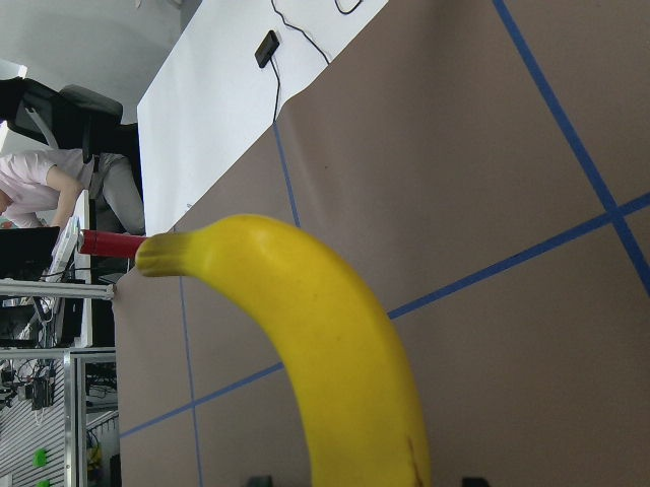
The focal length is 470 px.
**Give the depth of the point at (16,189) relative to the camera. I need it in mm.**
~2252 millimetres

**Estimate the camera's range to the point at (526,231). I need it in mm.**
~470 millimetres

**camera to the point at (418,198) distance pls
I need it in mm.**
~572 millimetres

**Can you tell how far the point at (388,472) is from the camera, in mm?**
~138 millimetres

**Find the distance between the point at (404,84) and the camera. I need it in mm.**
~608 millimetres

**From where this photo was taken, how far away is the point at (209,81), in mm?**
~1260 millimetres

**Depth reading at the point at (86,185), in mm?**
~2360 millimetres

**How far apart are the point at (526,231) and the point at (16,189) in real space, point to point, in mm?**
~2467 millimetres

